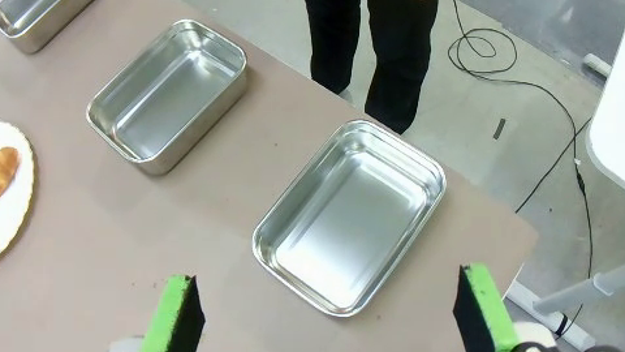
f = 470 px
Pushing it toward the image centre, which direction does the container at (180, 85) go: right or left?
right

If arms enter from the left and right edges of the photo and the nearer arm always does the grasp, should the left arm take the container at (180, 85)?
yes

